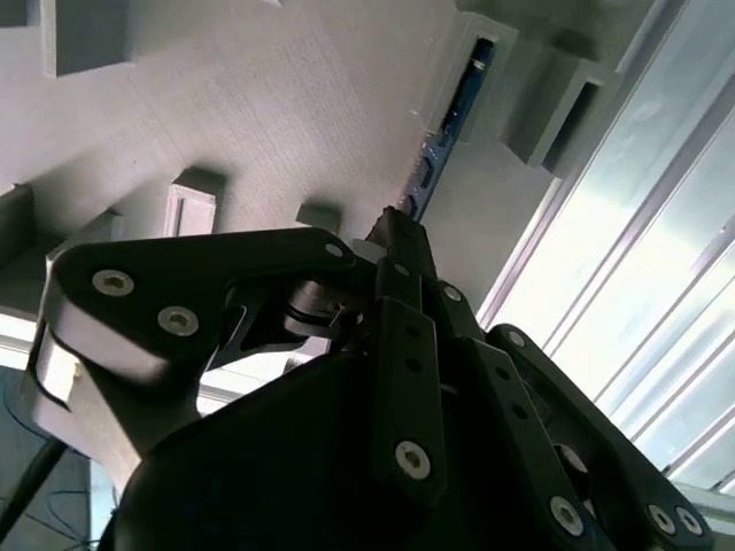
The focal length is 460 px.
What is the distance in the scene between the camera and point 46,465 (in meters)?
0.92

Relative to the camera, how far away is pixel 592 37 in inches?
5.93

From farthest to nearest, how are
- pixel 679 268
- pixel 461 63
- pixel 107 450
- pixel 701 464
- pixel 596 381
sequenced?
pixel 701 464
pixel 596 381
pixel 679 268
pixel 461 63
pixel 107 450

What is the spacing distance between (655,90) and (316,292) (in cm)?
14.8

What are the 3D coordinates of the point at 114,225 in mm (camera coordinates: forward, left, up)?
(184, 103, 19)

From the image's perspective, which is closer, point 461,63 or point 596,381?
point 461,63

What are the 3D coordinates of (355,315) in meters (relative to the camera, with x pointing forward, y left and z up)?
(0.113, 0.003, -0.011)

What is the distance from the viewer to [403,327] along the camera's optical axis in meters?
0.10

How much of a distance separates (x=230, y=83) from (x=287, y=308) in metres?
0.09

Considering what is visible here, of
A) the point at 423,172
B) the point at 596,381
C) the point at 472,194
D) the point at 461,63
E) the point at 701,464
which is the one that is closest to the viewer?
the point at 461,63

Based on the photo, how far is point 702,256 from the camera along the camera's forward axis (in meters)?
0.20

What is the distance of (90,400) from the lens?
0.239ft

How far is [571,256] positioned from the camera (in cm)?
20.0

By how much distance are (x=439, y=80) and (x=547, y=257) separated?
9.7 cm

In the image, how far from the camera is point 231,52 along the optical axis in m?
0.15

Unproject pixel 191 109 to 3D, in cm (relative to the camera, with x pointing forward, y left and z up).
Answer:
(16.2, 6.3, 5.8)

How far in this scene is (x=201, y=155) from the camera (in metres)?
0.17

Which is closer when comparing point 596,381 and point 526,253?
point 526,253

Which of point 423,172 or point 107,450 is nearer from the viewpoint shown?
point 107,450

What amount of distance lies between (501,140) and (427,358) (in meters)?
0.11

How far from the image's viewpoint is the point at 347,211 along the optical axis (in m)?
0.18

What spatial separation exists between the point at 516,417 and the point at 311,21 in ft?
0.44

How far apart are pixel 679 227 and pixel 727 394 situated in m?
0.12
